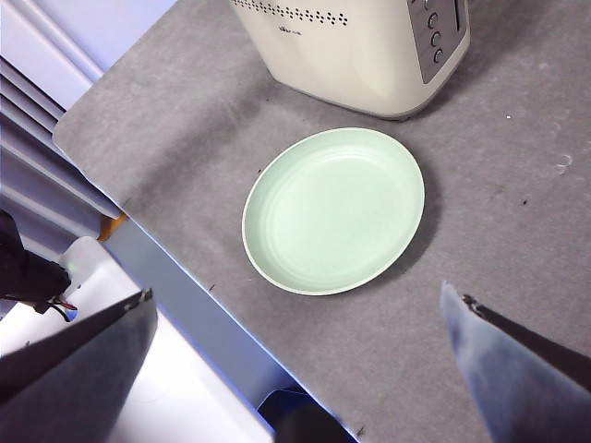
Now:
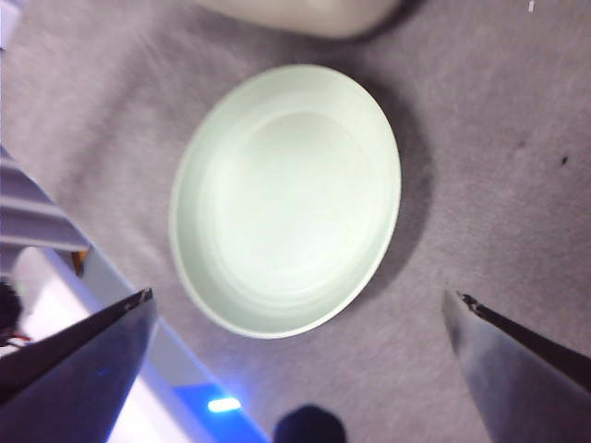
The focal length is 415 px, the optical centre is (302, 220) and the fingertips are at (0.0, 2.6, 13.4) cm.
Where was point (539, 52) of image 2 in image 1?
[512, 142]
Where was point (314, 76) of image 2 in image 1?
[368, 135]
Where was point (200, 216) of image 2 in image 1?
[263, 218]
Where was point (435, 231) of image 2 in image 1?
[441, 238]
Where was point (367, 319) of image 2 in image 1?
[388, 292]
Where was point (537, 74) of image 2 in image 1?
[511, 153]
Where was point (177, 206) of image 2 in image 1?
[248, 208]
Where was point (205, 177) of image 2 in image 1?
[271, 192]
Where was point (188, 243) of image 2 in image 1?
[252, 235]
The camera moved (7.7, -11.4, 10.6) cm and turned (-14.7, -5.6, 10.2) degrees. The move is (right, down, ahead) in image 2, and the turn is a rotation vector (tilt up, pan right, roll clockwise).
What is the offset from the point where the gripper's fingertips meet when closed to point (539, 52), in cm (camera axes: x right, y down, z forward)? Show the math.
In image 1: (512, 142)
Lens distortion: small
Corrected for the turn = (512, 142) rotated by (14.7, 5.6, -10.2) degrees = (561, -33)
Parallax in y = -33 - 52 = -85 px
Pixels from centre = -33 - 220 = -253 px
Depth = (focal length * move down - pixels from centre * move ahead) / parallax = (415 * (-11.4) - (-253) * 10.6) / (-85) = (-4731 - (-2681.8)) / (-85) = -2049.2 / (-85) = 24.1 cm
Right of the camera = (x - centre x) * depth / focal length = (539 - 302) * 24.1 / 415 = 13.8 cm
Down from the camera = (y - centre y) * depth / focal length = (52 - 220) * 24.1 / 415 = -9.8 cm
Offset = (right, down, depth) - fingertips = (13.8, -9.8, 24.1) - (0.0, 2.6, 13.4) = (13.8, -12.4, 10.7) cm
Is that point where the fingertips would close? no
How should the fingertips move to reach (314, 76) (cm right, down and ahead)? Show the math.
In image 1: (368, 135)
Lens distortion: small
Corrected for the turn = (368, 135) rotated by (14.7, 5.6, -10.2) degrees = (391, -3)
Parallax in y = -3 - 76 = -79 px
Pixels from centre = -3 - 220 = -223 px
Depth = (focal length * move down - pixels from centre * move ahead) / parallax = (415 * (-11.4) - (-223) * 10.6) / (-79) = (-4731 - (-2363.8)) / (-79) = -2367.2 / (-79) = 30.0 cm
Right of the camera = (x - centre x) * depth / focal length = (314 - 302) * 30.0 / 415 = 0.9 cm
Down from the camera = (y - centre y) * depth / focal length = (76 - 220) * 30.0 / 415 = -10.4 cm
Offset = (right, down, depth) - fingertips = (0.9, -10.4, 30.0) - (0.0, 2.6, 13.4) = (0.9, -13.0, 16.6) cm
Is that point where the fingertips would close? no
